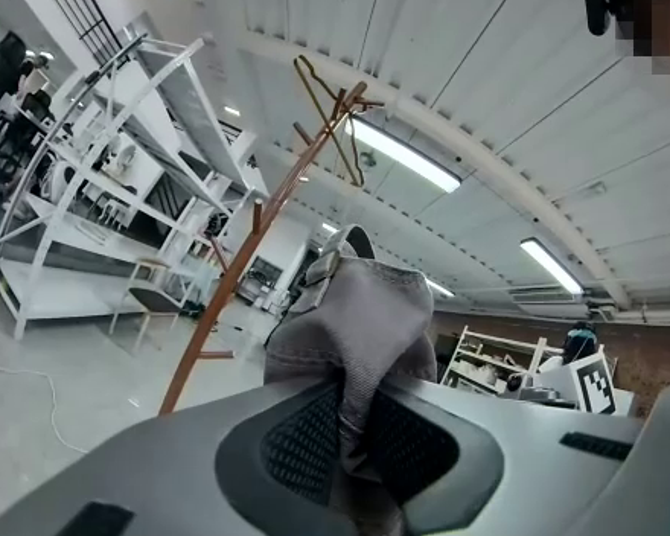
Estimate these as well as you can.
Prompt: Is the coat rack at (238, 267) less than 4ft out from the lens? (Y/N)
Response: Y.

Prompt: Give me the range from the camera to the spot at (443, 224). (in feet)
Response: Somewhere near 10.6ft.

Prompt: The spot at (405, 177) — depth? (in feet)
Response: Close to 8.9ft.

